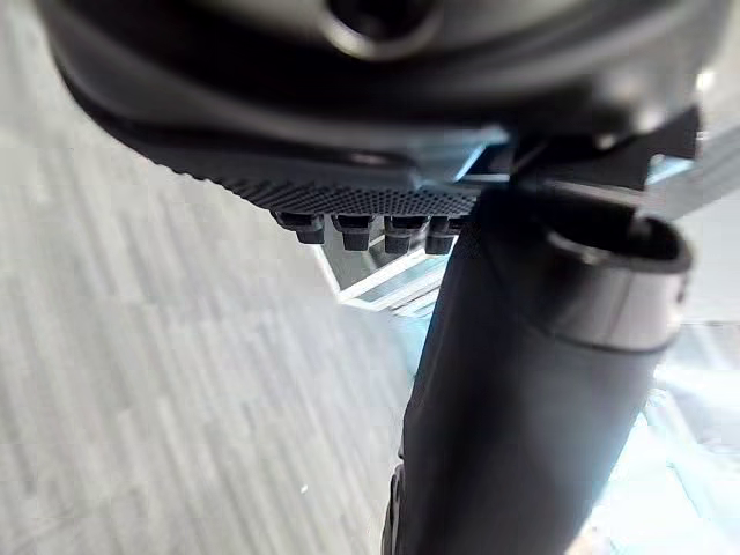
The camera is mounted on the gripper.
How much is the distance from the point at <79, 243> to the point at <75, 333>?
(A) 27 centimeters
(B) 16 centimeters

(A) 27 centimeters

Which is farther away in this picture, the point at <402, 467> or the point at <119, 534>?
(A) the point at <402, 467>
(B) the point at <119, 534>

(B) the point at <119, 534>

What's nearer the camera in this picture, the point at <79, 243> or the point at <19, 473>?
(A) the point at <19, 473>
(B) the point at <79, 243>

(A) the point at <19, 473>

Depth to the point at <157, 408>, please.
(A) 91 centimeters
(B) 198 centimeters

(A) 91 centimeters

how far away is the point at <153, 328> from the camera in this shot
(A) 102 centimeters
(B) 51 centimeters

(A) 102 centimeters

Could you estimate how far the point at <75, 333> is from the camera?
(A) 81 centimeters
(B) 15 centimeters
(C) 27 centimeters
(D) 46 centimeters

(A) 81 centimeters

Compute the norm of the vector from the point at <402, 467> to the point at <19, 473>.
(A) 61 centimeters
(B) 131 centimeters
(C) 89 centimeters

(C) 89 centimeters

